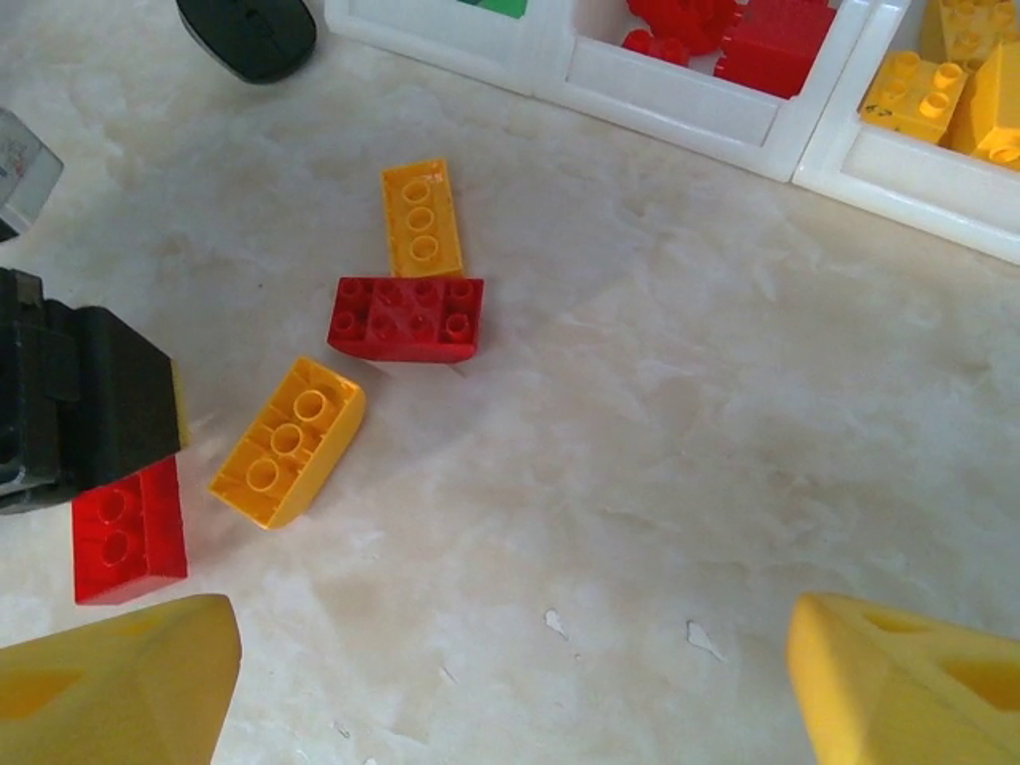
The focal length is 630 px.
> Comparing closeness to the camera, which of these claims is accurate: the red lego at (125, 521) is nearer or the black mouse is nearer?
the red lego is nearer
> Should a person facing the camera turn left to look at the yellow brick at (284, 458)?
no
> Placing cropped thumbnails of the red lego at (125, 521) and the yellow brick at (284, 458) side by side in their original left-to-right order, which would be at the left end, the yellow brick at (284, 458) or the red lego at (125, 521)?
the red lego
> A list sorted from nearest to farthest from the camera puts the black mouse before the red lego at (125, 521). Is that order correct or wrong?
wrong
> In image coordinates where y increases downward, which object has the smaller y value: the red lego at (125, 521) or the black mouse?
the black mouse
